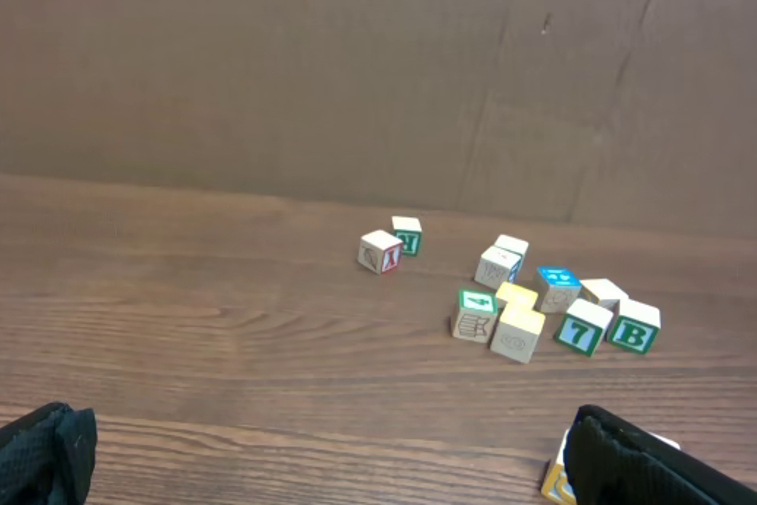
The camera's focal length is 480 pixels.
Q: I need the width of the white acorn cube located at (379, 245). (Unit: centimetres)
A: 4.2
